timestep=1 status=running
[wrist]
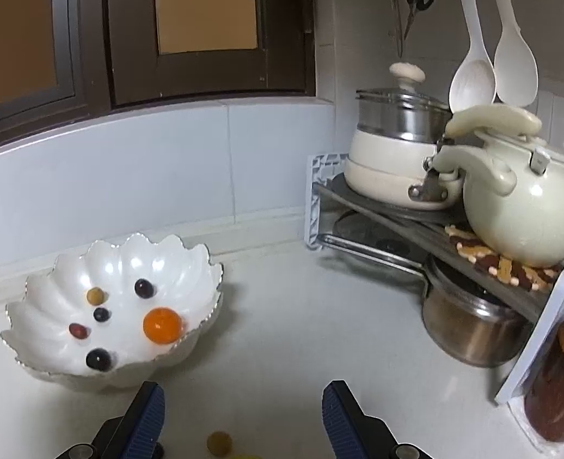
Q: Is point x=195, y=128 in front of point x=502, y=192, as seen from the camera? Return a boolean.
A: false
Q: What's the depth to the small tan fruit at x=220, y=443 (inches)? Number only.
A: 9.2
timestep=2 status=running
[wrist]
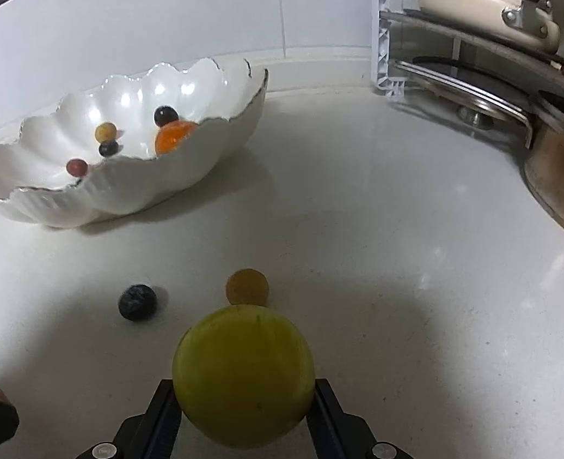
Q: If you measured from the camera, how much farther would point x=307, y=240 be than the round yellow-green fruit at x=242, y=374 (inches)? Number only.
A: 4.9
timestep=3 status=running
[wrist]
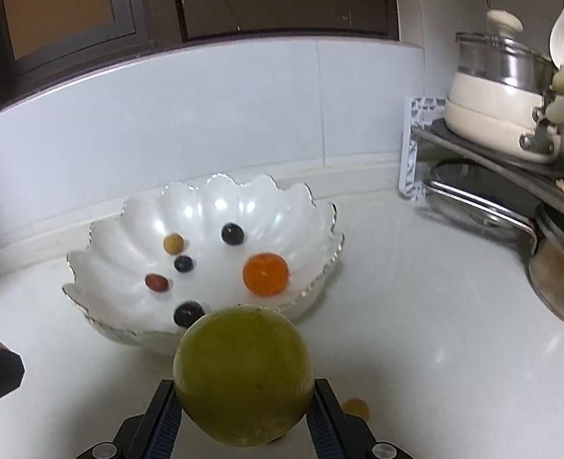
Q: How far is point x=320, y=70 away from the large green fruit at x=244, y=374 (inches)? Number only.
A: 17.8
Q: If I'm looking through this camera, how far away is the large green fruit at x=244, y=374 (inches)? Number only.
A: 3.5
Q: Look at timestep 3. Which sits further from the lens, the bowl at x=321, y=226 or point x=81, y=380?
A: bowl at x=321, y=226
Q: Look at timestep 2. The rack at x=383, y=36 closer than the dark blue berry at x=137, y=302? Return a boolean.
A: false
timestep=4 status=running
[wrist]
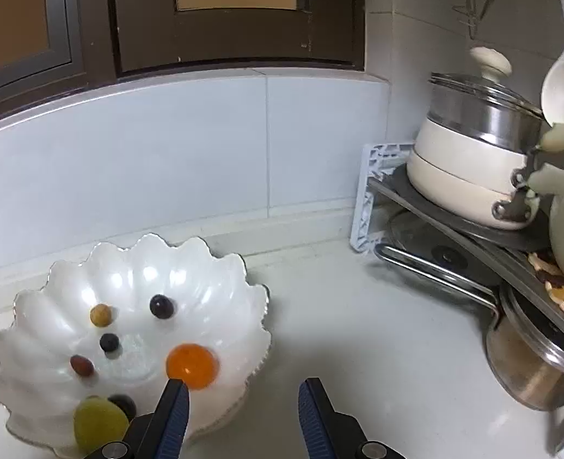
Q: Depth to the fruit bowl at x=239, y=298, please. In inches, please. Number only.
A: 12.9
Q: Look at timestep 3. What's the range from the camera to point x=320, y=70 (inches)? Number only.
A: 17.5
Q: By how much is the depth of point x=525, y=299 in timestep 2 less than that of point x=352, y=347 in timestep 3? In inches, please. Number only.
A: 4.1
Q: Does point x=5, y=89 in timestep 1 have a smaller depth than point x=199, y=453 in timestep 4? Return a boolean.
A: false
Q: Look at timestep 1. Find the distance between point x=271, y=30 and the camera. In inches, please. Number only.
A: 20.7
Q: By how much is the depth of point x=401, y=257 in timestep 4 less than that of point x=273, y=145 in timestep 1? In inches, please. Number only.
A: 6.7
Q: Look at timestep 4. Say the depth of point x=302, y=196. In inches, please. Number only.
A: 19.0
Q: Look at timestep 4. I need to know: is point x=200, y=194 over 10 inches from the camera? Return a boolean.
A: true
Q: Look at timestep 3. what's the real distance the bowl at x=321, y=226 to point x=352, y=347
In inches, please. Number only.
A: 5.0
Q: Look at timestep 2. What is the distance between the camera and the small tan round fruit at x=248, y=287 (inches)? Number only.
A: 6.5
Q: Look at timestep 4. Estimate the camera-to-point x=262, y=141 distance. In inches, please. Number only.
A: 16.6
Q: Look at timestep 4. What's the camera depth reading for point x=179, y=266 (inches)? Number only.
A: 14.9
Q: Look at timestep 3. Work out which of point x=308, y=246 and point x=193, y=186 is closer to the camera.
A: point x=308, y=246
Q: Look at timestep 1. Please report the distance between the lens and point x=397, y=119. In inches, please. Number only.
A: 15.5
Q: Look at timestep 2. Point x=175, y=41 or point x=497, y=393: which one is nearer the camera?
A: point x=497, y=393
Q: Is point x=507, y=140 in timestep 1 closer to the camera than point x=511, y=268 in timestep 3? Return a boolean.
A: true
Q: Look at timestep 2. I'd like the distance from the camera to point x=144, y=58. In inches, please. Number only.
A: 15.2
